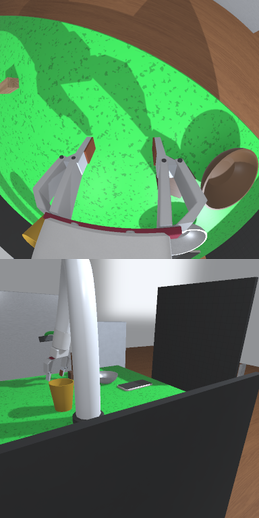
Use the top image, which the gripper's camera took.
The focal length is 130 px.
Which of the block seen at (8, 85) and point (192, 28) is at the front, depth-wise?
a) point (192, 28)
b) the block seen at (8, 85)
b)

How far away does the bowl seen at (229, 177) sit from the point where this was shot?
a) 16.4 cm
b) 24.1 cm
a)

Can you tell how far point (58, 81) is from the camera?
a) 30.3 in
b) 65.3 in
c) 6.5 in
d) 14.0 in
c)

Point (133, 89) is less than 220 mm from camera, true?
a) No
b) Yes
b)

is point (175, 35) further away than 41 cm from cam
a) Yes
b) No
a)

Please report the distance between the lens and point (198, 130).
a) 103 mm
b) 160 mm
b)

